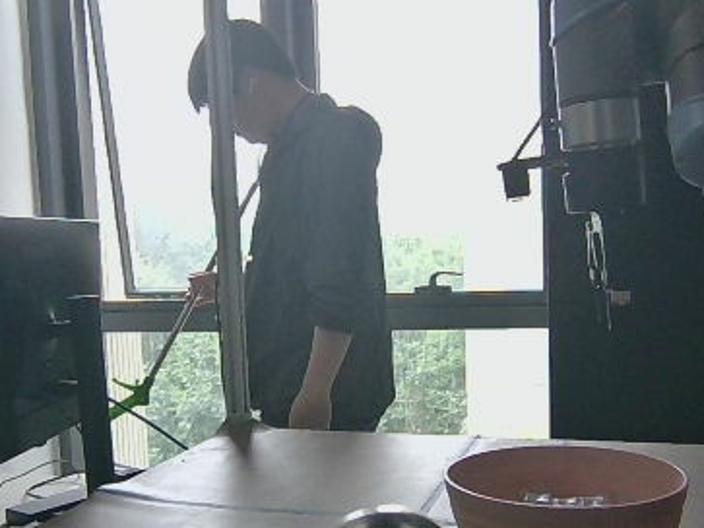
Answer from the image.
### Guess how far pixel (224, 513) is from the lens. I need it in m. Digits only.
0.994

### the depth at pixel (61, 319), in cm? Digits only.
132.7

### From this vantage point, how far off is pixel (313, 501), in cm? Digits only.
102.6

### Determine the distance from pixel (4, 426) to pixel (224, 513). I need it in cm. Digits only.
35.7

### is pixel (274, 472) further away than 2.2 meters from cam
No.

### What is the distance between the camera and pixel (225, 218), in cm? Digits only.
140.5

